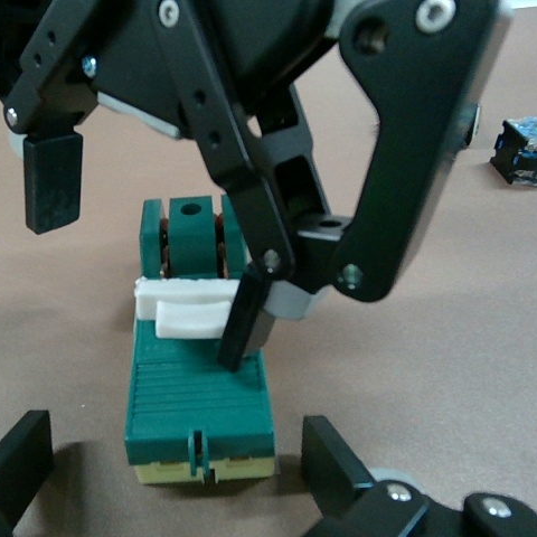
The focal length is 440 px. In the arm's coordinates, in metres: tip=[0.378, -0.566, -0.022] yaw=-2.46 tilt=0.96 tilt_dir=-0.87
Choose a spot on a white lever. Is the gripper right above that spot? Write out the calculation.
White lever: pixel (192, 308)
Spot straight below the gripper: (177, 437)
Offset right in the image ≈ 0.010 m
Offset up in the image ≈ 0.014 m
Image right, in the arm's axes = (cos(yaw), sin(yaw)) = (cos(-2.46), sin(-2.46)) = (-0.777, -0.630)
Image up, in the arm's axes = (-sin(yaw), cos(yaw)) = (0.630, -0.777)
Move = offset right · image right + offset up · image up = 0.010 · (-0.777, -0.630) + 0.014 · (0.630, -0.777) = (0.001, -0.017) m
Target = tip + move = (0.378, -0.566) + (0.001, -0.017) = (0.379, -0.583) m
Distance to move = √(0.001² + (-0.017)²) = 0.017 m
Lined up (within 0.02 m)? 0.017 < 0.02, so yes
